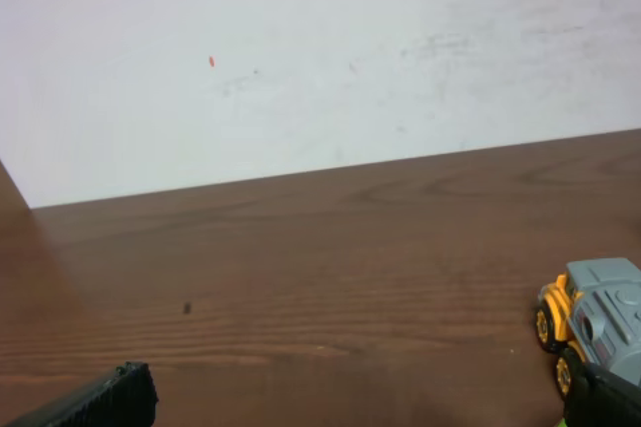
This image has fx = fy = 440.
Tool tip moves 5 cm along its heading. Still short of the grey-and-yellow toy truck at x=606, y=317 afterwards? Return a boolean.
True

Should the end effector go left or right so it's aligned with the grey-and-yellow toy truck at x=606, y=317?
Right.

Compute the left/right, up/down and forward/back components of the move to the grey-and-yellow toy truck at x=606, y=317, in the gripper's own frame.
13.6 cm right; 7.0 cm down; 11.6 cm forward.

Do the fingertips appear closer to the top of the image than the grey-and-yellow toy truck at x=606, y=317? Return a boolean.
False.

